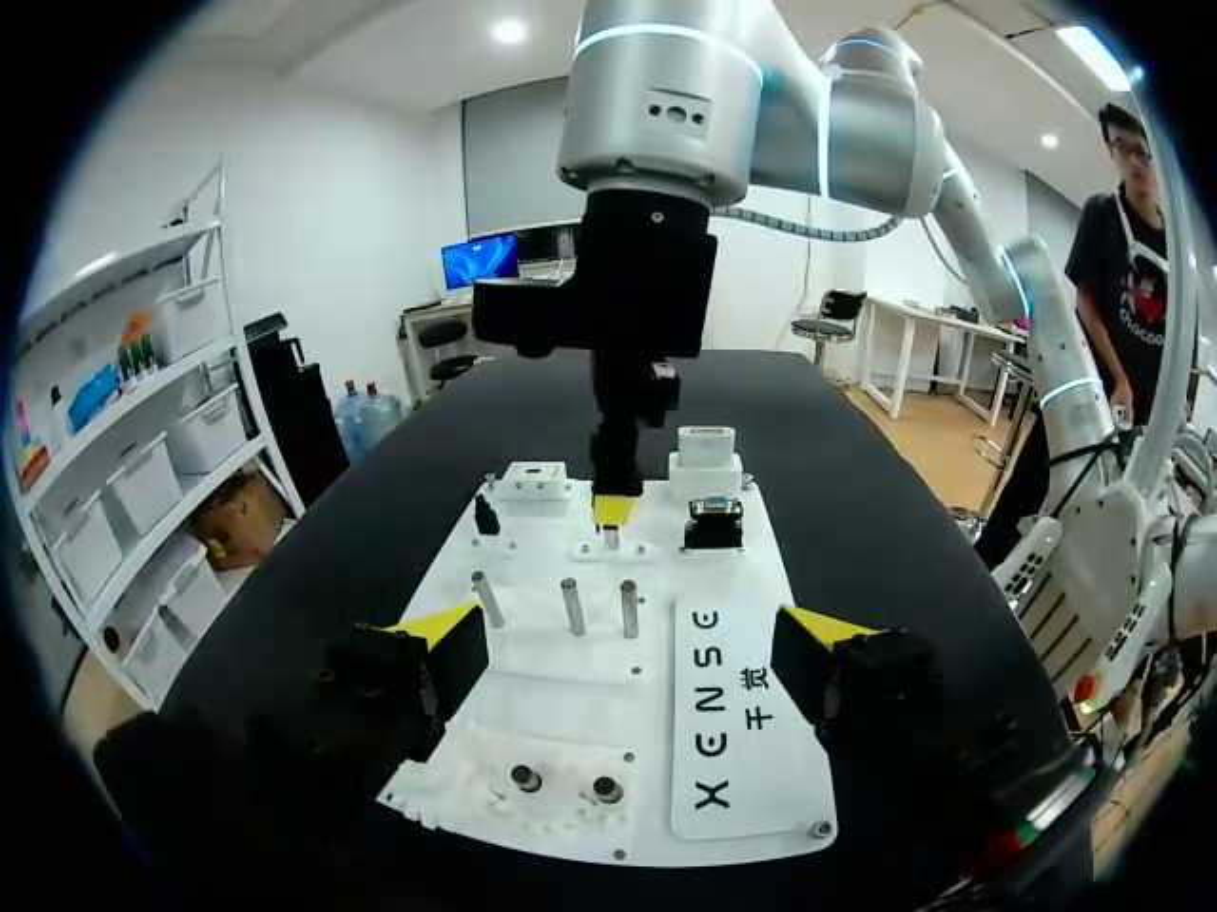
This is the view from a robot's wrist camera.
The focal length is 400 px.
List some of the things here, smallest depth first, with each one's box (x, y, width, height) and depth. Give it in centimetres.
- white assembly board: [378, 479, 459, 387], 17.1 cm
- metal peg: [620, 580, 19, 58], 18.8 cm
- metal peg: [561, 578, 25, 58], 19.2 cm
- metal peg: [472, 570, 34, 59], 19.7 cm
- black chair: [791, 291, 76, 79], 187.9 cm
- white desk: [860, 296, 157, 132], 191.4 cm
- black chair: [418, 319, 59, 71], 197.4 cm
- white desk: [399, 293, 74, 108], 256.5 cm
- computer monitor: [441, 234, 78, 57], 261.1 cm

